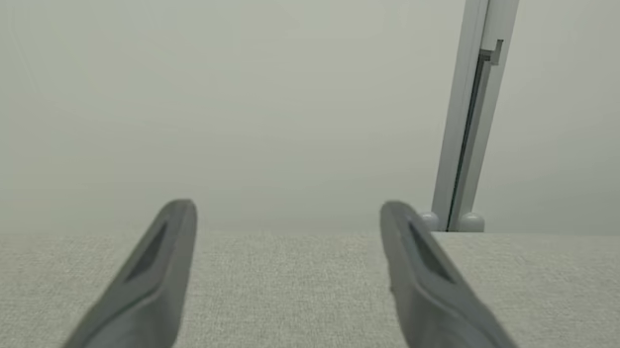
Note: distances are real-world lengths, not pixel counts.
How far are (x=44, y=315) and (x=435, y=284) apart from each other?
318 millimetres

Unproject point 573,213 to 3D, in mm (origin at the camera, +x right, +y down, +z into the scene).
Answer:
(414, 61, 765)

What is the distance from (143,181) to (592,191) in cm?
68.8

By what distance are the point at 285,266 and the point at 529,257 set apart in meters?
0.205

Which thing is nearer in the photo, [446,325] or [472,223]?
[446,325]

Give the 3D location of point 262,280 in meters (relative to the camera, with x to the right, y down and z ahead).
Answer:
(-0.036, 0.080, 0.362)

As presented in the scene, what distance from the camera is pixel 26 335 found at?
0.976ft

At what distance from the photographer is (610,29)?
653 millimetres

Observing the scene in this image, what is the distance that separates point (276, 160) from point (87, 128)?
27.7 centimetres

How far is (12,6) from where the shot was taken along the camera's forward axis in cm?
62.6

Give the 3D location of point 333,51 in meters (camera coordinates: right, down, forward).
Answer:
(0.030, -0.166, 0.657)

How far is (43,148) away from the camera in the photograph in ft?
2.312

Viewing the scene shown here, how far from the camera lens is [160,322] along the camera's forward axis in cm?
7.8

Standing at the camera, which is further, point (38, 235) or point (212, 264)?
point (38, 235)

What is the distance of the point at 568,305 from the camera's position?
1.114ft

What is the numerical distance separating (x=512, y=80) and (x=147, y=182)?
549 mm

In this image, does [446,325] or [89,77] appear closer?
[446,325]

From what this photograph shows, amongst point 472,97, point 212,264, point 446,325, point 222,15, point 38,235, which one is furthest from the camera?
point 472,97

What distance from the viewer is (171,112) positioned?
68.6 cm

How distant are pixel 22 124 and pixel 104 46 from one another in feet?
0.576

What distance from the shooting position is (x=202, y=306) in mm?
328

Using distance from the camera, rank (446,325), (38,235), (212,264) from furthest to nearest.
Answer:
(38,235), (212,264), (446,325)

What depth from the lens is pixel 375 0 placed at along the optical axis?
632 millimetres
